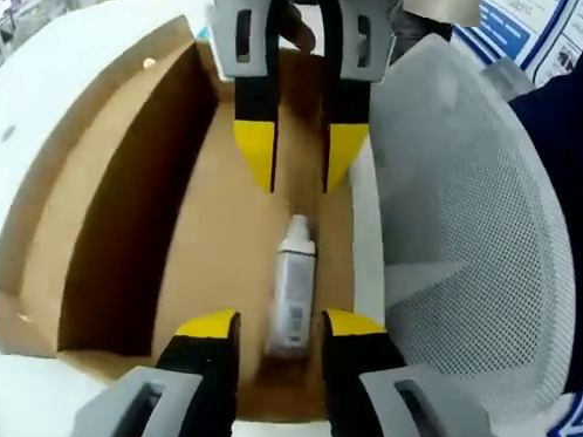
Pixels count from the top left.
### Is the small white tube's width under 1 cm? Yes or no?
No

### distance camera the open cardboard shoe box
I need it in centimeters.
14.5

